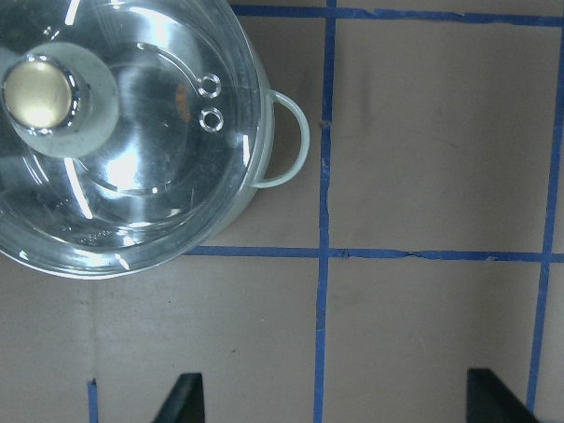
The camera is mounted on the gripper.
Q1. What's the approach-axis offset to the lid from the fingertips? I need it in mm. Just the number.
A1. 223

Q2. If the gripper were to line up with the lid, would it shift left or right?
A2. left

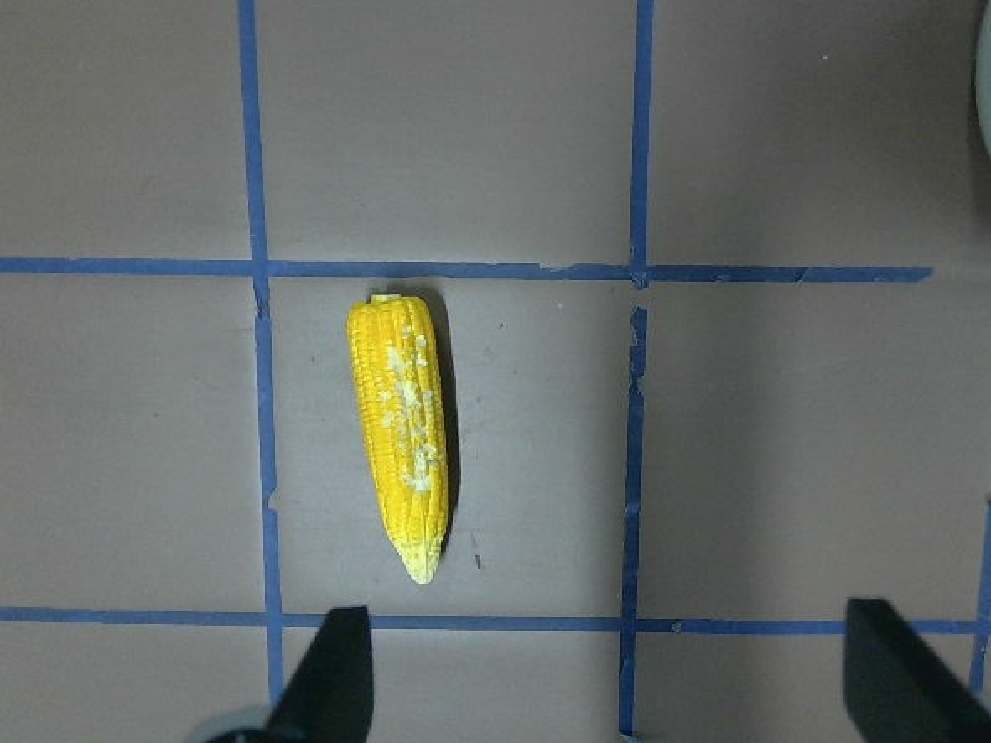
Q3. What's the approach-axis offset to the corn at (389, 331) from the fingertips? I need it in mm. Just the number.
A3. 308

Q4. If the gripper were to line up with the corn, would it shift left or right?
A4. left

